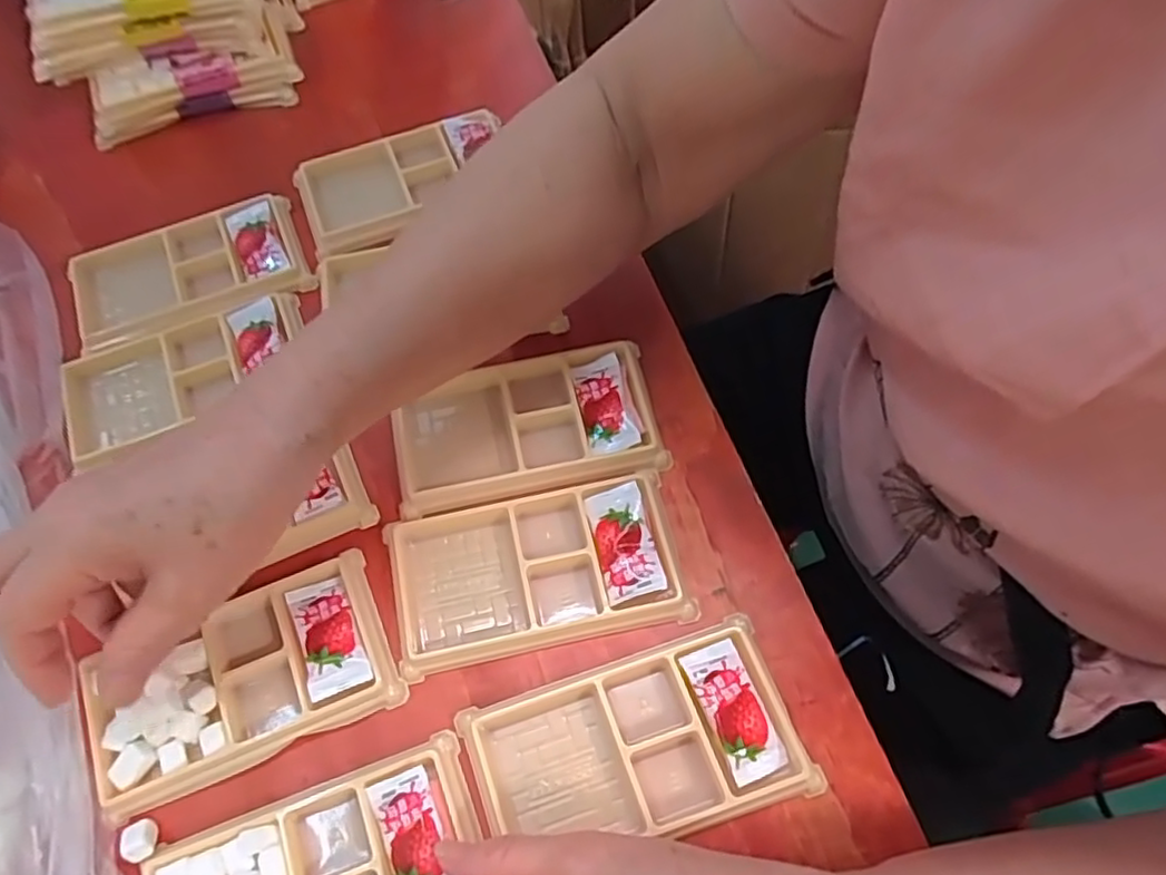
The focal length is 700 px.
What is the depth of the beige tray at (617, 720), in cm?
29.7
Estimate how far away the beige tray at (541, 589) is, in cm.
33.3
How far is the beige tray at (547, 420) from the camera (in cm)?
36.5
